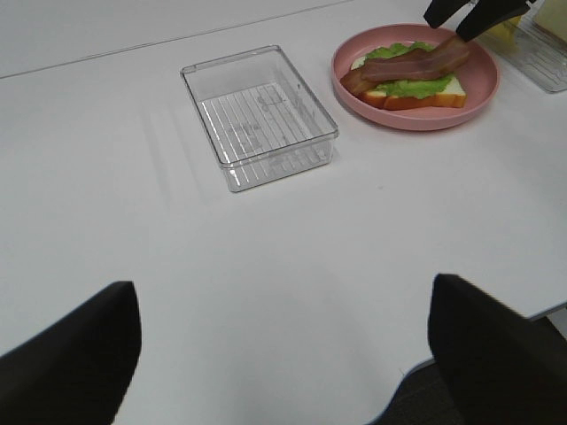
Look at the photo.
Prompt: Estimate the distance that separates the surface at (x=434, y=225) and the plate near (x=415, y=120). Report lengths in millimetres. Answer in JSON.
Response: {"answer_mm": 135}

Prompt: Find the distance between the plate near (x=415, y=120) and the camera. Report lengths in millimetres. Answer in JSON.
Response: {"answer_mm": 508}

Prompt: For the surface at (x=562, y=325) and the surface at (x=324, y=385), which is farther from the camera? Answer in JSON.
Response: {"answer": "surface at (x=562, y=325)"}

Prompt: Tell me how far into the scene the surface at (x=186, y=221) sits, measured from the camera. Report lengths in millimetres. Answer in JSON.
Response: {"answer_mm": 452}

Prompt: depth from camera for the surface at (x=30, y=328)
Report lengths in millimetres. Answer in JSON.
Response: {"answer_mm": 381}

